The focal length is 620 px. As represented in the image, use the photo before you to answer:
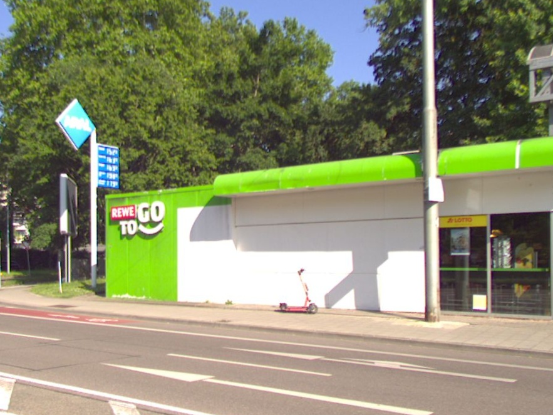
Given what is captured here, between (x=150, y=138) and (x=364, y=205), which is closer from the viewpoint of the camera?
(x=364, y=205)

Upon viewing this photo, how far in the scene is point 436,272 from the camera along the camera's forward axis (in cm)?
1519

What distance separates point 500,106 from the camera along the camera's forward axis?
2998 cm

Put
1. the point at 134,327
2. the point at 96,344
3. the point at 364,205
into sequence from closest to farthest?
the point at 96,344
the point at 134,327
the point at 364,205

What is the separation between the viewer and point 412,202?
1682 centimetres

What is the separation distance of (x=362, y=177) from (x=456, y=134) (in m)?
21.1

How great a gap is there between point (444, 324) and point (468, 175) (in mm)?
3657

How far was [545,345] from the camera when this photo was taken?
12075mm

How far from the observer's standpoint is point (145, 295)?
2150cm

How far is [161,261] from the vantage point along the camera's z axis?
2112 cm

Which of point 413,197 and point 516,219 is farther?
point 413,197

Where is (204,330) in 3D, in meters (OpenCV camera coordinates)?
(-1.73, 2.86, 14.68)

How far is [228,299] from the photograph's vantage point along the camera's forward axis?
19.5m

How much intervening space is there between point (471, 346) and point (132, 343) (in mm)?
6456

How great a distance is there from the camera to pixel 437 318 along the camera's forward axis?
15092mm

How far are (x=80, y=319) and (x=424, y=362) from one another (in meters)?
10.5

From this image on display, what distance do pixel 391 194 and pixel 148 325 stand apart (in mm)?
7215

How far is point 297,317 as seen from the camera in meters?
16.5

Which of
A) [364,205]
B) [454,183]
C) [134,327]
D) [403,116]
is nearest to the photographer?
[134,327]

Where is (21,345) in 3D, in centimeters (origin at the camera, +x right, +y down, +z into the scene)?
(-448, 236, 1039)

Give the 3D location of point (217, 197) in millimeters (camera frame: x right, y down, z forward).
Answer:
(-1909, -314, 19952)

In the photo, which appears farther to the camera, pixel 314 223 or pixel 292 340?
pixel 314 223

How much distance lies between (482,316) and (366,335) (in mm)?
3676
